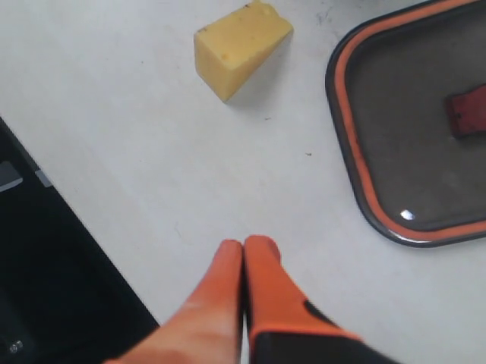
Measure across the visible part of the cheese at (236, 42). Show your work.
True size ≈ 4.2 cm
Edge pixels: (215, 23), (260, 65)
Size in pixels = √((260 - 215)² + (65 - 23)²) = 62 px
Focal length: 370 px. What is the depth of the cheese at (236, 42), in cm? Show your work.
Distance = focal length × true size / size in pixels = 370 × 4.2 / 62 = 25.1 cm
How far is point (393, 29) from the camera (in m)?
0.247
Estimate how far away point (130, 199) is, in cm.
28.6
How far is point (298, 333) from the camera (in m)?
0.068
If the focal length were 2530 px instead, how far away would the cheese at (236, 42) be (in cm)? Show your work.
Distance = focal length × true size / size in pixels = 2530 × 4.2 / 62 = 171.4 cm
